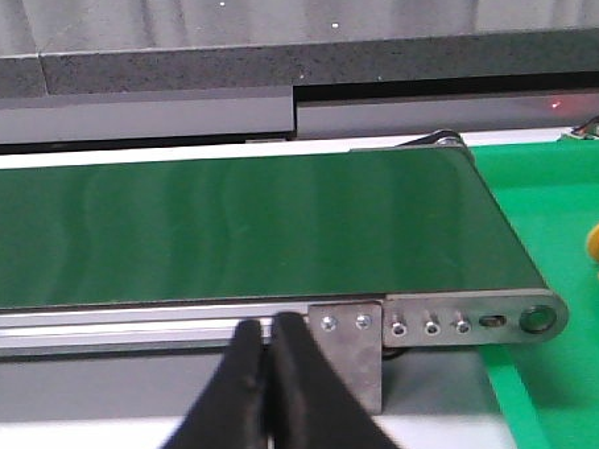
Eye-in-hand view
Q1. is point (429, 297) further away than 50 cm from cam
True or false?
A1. False

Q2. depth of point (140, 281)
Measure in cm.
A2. 31.2 cm

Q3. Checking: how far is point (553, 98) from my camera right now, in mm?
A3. 611 mm

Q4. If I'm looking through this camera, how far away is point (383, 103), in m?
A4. 0.608 m

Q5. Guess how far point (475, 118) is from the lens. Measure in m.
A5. 0.619 m

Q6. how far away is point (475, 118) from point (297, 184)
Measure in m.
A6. 0.290 m

